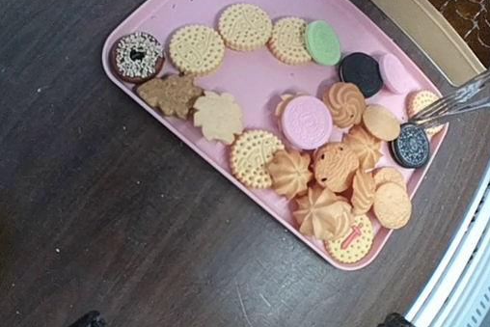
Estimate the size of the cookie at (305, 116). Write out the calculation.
Physical span ≈ 4.5 cm
Edge pixels: (305, 95), (305, 149)
Apparent span = 149 − 95 = 54 px
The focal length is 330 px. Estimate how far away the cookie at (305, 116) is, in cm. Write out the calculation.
Distance = focal length × physical span / apparent span = 330 × 4.5 / 54 = 27.5 cm
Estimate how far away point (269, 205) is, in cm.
26.7
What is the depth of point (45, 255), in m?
0.235
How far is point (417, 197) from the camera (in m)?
0.302
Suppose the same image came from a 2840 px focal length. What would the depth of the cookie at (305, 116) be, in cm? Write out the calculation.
Distance = focal length × physical span / apparent span = 2840 × 4.5 / 54 = 236.7 cm
